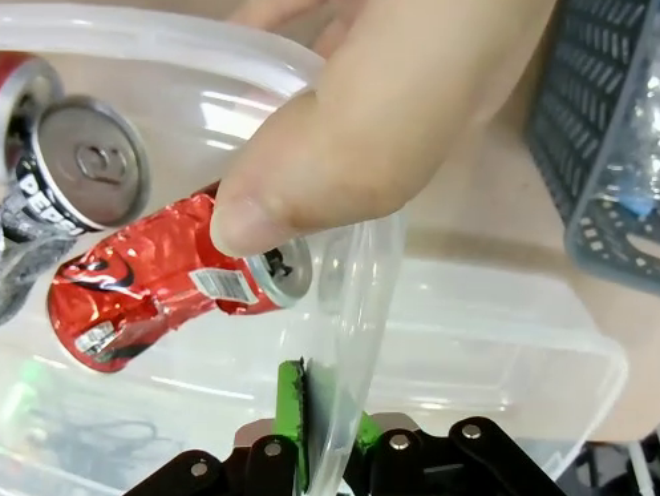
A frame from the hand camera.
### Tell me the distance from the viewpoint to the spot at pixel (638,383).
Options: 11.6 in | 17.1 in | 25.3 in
17.1 in

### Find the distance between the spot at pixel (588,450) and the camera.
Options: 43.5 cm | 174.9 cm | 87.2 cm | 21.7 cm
174.9 cm

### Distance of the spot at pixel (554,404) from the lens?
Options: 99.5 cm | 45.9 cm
45.9 cm

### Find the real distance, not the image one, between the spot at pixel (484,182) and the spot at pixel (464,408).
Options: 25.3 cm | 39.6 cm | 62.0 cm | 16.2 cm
25.3 cm

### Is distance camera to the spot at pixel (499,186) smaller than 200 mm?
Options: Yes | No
No

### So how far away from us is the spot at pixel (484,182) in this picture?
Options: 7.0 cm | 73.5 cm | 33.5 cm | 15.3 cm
33.5 cm

